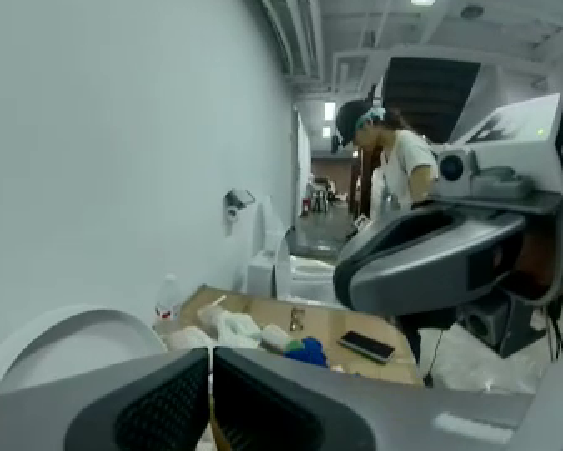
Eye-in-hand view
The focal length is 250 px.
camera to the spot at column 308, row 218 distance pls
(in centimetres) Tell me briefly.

Roughly 555 cm.

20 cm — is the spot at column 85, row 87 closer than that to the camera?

No.

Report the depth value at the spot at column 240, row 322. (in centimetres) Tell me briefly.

About 75 cm from the camera.

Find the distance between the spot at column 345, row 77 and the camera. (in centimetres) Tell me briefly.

Somewhere near 349 cm.

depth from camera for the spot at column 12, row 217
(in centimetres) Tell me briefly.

Estimated at 28 cm.

